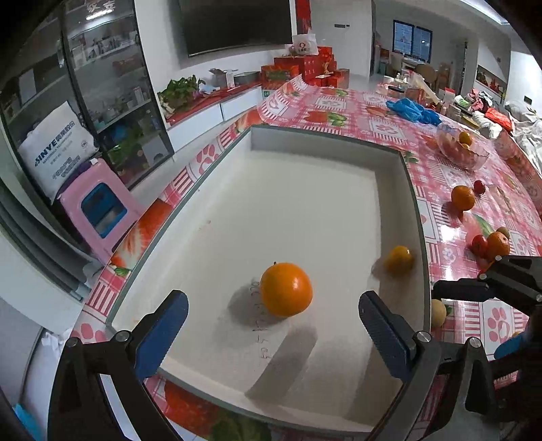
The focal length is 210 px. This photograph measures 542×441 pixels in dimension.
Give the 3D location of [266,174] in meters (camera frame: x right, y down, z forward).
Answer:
(-0.008, -0.070, 0.249)

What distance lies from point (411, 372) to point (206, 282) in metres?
0.155

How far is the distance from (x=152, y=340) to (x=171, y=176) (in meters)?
1.377

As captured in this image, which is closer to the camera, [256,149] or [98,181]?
[256,149]

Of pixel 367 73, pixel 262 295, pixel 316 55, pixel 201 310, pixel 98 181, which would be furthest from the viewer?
pixel 367 73

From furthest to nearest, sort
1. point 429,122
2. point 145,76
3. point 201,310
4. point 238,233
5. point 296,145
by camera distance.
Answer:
point 145,76 > point 429,122 > point 296,145 > point 238,233 > point 201,310

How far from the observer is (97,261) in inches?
31.45

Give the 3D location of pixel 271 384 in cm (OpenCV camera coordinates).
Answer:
(-0.1, 10.0, 11.1)

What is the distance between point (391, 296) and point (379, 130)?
337 millimetres

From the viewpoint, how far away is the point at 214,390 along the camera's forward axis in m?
0.103

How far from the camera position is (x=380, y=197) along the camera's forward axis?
21.4 cm

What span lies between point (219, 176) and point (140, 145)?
1298 millimetres

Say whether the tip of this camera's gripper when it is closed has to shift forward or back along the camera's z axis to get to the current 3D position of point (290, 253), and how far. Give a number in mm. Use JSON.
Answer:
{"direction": "forward", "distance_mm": 46}

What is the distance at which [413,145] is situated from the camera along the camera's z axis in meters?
0.304

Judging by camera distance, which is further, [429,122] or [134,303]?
[429,122]

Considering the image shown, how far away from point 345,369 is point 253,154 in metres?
0.274

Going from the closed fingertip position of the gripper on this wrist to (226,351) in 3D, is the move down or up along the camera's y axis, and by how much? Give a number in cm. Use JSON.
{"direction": "down", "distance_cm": 4.9}

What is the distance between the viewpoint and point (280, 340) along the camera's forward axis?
13.1 cm

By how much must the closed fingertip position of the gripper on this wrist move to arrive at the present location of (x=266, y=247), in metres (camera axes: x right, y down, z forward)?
(-0.006, -0.021, 0.052)

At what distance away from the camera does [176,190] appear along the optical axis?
0.666 feet

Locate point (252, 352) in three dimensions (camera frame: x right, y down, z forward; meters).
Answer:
(-0.014, 0.083, 0.126)

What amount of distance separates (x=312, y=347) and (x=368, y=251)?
0.097 meters

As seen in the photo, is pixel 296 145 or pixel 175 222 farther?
pixel 296 145

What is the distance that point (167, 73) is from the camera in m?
1.138

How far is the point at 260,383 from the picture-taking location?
4.41 inches

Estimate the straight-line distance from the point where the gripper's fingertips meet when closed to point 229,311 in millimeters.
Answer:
44

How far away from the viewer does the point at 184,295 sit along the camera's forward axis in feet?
0.335
